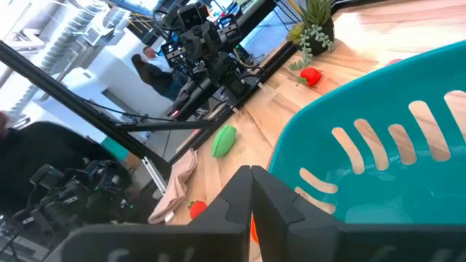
For the TCP to aim directly at the basket near (400, 193), the required in-plane correction is 14.9 cm right and 7.5 cm down.
The forward offset of the basket near (400, 193) from the gripper's fingertips along the tool axis is 9.0 cm.
